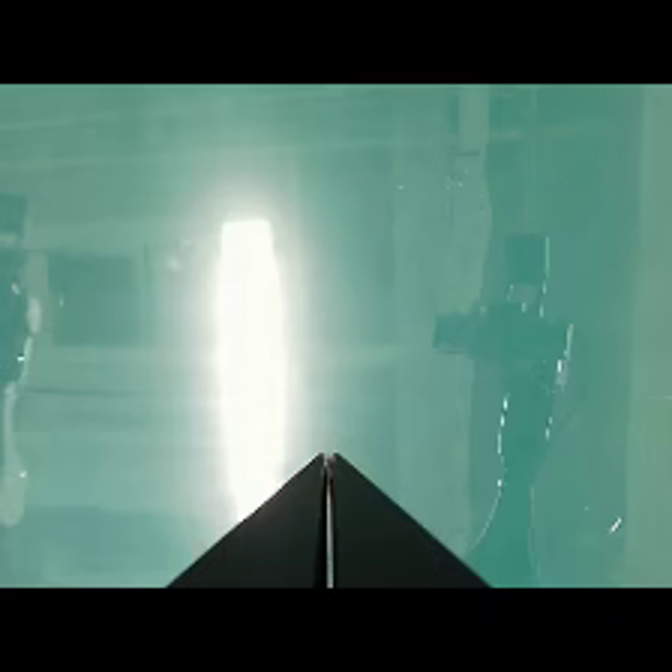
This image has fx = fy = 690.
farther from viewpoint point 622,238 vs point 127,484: point 127,484
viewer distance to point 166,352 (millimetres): 425
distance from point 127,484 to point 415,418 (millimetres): 189
